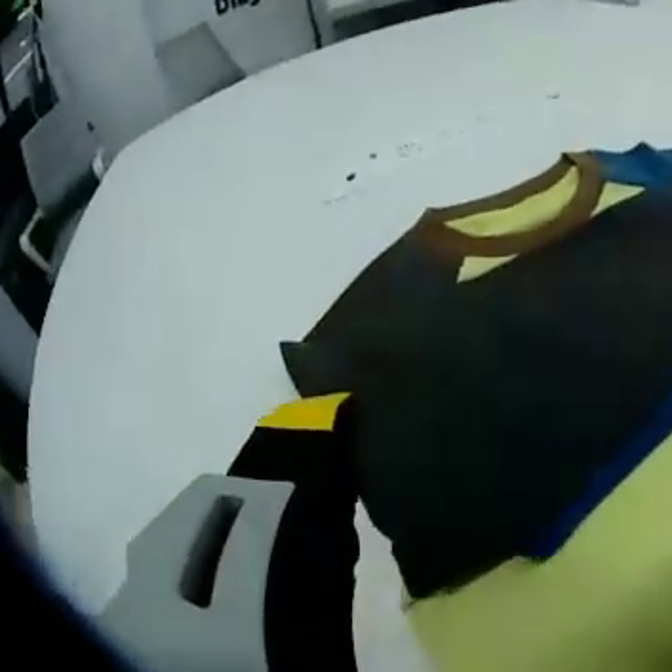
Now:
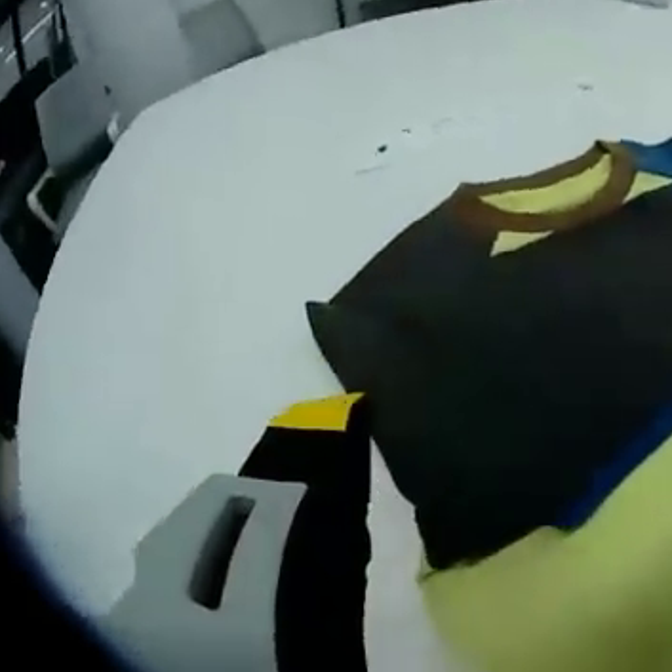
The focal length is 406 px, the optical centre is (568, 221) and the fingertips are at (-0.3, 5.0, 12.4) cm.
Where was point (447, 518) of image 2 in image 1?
[424, 549]
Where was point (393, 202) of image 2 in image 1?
[360, 231]
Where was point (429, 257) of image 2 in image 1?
[399, 286]
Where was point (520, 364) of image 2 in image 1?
[490, 392]
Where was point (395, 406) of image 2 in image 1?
[371, 437]
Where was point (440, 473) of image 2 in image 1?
[416, 503]
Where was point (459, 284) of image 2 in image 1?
[428, 313]
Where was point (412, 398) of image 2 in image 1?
[387, 429]
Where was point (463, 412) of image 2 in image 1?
[435, 442]
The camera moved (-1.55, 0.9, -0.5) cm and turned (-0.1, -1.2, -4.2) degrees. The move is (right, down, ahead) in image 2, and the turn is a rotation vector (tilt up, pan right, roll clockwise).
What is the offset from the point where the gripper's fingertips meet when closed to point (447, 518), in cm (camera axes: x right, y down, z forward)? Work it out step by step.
In image 1: (424, 549)
Lens distortion: too large to triangulate
Estimated depth: about 11.4 cm
Right of the camera: about -4.4 cm
Down from the camera: about 10.9 cm
Offset = (right, down, depth) - fingertips = (-4.4, 10.9, 11.4) - (-0.3, 5.0, 12.4) = (-4.1, 5.9, -1.0) cm
Between the fingers? no
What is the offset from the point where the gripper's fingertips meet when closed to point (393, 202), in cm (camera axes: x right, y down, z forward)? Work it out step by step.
In image 1: (360, 231)
Lens distortion: too large to triangulate
Estimated depth: about 26.6 cm
Right of the camera: about -12.3 cm
Down from the camera: about -1.3 cm
Offset = (right, down, depth) - fingertips = (-12.3, -1.3, 26.6) - (-0.3, 5.0, 12.4) = (-12.0, -6.3, 14.2) cm
Between the fingers? no
